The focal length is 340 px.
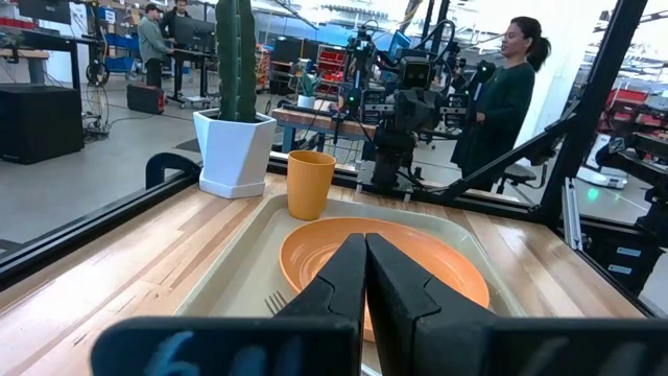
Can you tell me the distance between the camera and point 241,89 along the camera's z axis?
56.2 cm

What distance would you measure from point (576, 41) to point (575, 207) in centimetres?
433.1

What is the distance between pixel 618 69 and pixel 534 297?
1.641ft

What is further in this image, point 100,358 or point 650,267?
point 650,267

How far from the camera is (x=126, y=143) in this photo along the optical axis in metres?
3.386

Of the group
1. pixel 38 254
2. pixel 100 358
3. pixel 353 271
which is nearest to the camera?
pixel 100 358

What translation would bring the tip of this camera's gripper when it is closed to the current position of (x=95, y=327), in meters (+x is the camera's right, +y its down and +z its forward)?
(-0.226, 0.103, 0.190)

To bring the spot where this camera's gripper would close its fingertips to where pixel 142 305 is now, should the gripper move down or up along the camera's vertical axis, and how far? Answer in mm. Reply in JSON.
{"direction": "down", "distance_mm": 95}

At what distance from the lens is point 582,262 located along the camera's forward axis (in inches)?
22.95

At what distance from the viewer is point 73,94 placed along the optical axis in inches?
112.86

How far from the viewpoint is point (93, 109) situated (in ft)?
11.795

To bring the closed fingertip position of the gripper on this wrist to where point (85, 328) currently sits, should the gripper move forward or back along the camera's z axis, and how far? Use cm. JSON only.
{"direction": "forward", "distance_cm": 18.7}

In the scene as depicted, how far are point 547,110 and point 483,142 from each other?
2.832 metres

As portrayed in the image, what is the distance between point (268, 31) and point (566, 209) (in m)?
3.988

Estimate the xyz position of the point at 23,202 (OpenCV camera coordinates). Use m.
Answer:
(-1.914, 0.068, 2.045)

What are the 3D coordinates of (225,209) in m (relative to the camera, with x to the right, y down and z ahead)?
(-0.185, 0.031, 0.564)

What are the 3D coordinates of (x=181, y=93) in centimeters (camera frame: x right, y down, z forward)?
(-213.4, -133.8, 461.4)

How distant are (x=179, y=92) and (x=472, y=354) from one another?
519.6 centimetres

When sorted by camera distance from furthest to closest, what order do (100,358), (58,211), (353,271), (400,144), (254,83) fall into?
1. (58,211)
2. (400,144)
3. (254,83)
4. (353,271)
5. (100,358)

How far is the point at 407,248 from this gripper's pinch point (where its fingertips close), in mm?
408

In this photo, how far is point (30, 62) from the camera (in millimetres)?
2992

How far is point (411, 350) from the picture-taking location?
62 mm

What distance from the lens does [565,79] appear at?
3.989 meters

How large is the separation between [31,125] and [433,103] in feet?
10.555

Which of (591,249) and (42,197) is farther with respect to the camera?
(42,197)

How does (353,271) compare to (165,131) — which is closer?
(353,271)

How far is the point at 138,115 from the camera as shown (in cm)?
448.3
